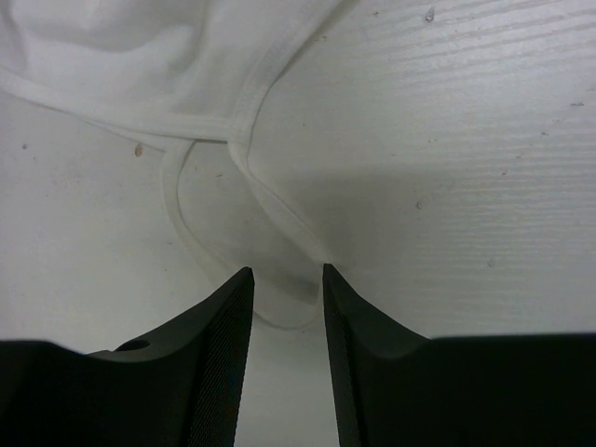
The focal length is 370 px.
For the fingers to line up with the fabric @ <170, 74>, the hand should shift 48 mm left.
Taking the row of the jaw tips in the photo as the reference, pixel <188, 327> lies below it.
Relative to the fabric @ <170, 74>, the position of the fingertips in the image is lower.
